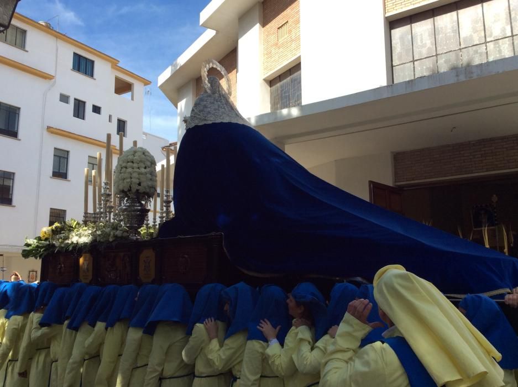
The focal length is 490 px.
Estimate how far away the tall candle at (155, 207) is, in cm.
571.3
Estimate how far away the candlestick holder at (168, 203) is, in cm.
531.2
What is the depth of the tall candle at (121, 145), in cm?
566.8
